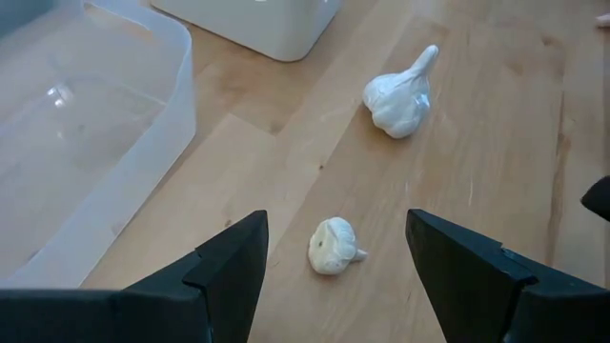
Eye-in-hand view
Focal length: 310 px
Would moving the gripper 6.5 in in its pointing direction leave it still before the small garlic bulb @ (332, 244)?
Nope.
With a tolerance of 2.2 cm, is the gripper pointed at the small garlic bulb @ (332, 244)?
Nope.
